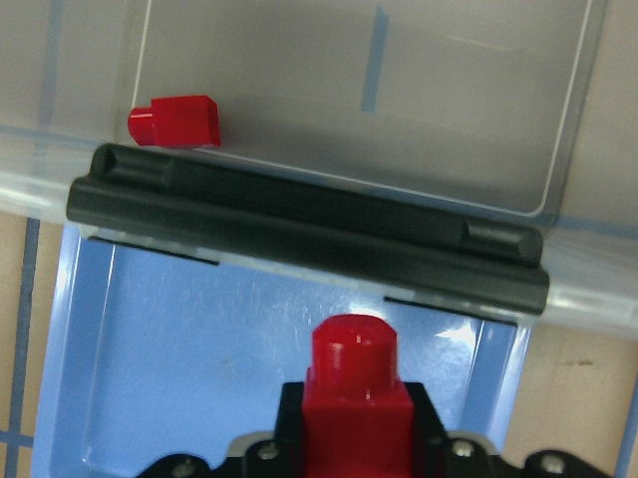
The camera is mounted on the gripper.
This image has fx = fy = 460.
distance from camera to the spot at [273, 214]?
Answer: 20.2 centimeters
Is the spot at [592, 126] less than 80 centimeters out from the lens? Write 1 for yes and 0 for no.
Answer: 1
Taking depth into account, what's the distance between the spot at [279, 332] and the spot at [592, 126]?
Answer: 27.1 centimeters
